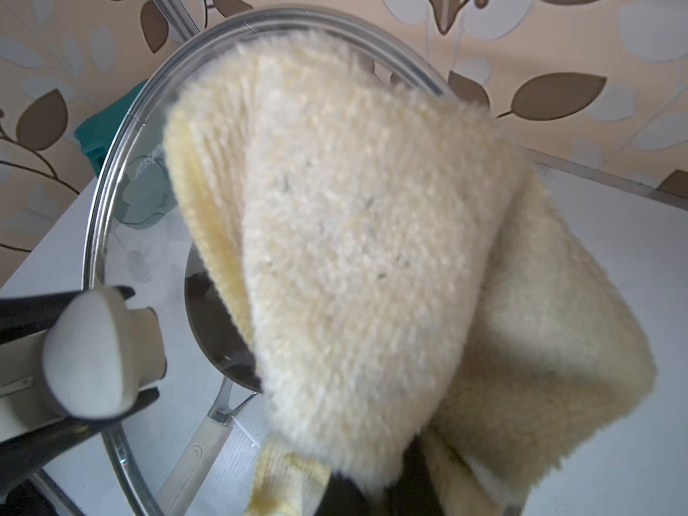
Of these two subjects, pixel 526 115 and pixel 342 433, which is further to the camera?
pixel 526 115

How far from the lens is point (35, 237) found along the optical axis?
625 mm

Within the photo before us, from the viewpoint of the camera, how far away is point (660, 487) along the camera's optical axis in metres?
0.29

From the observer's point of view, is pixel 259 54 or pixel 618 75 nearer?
pixel 259 54

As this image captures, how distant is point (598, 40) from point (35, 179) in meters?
0.92

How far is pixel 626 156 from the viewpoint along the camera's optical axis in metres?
0.39

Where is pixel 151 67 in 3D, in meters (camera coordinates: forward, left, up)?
(0.665, 0.419, 0.390)

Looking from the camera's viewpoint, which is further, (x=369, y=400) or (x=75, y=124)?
(x=75, y=124)

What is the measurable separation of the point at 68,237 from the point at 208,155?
0.70 meters

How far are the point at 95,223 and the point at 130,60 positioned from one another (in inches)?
25.24

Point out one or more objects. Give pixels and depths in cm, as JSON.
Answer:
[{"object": "pale yellow cloth", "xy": [375, 246], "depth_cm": 6.1}]

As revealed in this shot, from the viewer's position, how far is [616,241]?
36.9 cm

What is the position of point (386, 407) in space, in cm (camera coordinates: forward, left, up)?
(6.8, -1.0, -3.3)

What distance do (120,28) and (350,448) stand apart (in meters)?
0.83

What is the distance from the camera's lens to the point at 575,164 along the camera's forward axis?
42.5 cm

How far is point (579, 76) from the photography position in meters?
0.34

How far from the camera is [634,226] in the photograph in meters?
0.37

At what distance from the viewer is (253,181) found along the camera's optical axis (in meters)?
0.07
